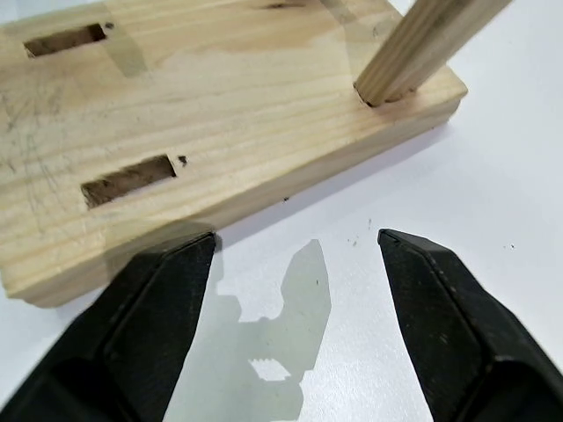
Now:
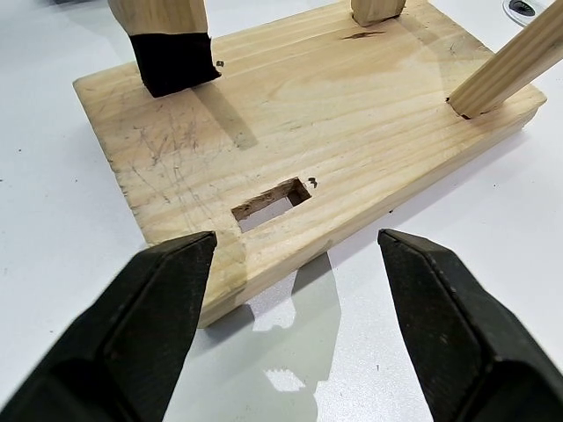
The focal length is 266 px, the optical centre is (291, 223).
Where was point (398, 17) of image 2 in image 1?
out of view
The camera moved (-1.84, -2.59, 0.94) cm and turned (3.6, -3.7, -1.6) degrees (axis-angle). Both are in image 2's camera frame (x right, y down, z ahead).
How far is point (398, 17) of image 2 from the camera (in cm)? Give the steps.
Same point in image 1: out of view, so can't triangulate
Estimated depth ≈ 20.5 cm
